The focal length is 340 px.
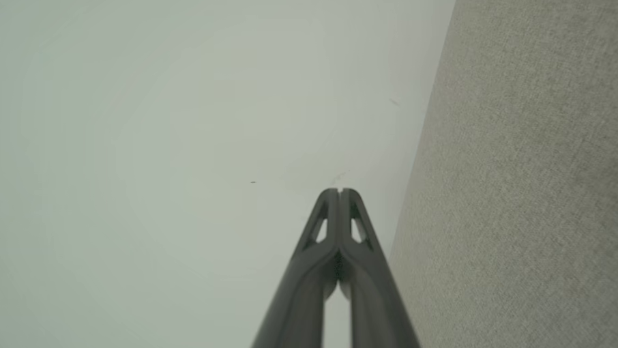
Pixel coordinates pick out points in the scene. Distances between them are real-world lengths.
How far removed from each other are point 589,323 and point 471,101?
0.20 meters

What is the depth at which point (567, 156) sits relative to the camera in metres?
0.16

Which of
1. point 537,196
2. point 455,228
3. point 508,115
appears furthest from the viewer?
point 455,228

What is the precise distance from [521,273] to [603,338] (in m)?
0.06

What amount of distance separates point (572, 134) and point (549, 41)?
0.06 meters

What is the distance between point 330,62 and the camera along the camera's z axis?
495 mm

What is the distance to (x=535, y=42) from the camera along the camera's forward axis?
0.634 feet

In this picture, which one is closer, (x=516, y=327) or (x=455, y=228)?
(x=516, y=327)

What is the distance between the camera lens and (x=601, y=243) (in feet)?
0.44

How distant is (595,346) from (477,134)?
17.0 cm

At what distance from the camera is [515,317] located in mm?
189

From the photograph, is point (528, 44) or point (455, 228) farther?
point (455, 228)

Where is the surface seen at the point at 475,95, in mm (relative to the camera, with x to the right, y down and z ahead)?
(141, -68, 274)

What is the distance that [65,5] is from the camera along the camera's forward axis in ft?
1.57

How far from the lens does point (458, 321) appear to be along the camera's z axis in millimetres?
266

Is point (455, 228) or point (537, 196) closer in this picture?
point (537, 196)

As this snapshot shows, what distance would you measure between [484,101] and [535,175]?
0.304 ft

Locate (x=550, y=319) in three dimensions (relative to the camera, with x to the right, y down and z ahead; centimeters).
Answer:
(12.6, 7.6, 16.1)

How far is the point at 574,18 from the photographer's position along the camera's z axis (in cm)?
16.2

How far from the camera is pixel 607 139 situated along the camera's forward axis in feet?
0.45

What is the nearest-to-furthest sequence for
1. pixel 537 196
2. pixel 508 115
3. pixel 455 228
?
pixel 537 196
pixel 508 115
pixel 455 228

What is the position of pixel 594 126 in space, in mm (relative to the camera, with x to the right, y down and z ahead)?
(135, -23, 145)

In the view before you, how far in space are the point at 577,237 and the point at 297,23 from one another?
0.43 meters
